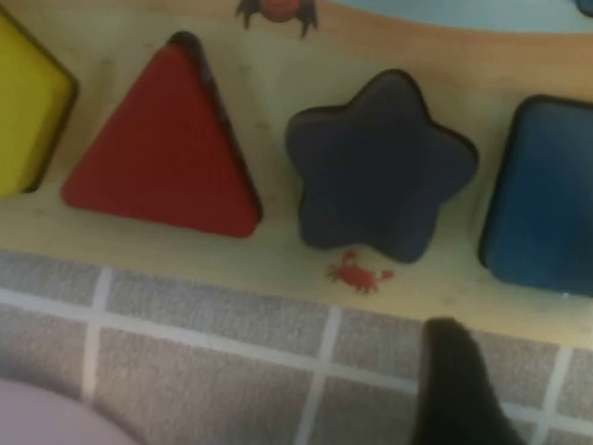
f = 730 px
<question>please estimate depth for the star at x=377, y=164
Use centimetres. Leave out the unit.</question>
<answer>13.0</answer>
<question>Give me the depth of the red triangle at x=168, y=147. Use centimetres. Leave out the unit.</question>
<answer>13.2</answer>
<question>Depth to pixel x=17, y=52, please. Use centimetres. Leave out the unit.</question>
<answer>13.0</answer>
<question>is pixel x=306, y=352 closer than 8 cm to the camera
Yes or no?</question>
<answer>no</answer>
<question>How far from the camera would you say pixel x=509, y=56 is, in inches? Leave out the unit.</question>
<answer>5.1</answer>
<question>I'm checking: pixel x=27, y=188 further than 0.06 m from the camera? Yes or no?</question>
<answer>yes</answer>
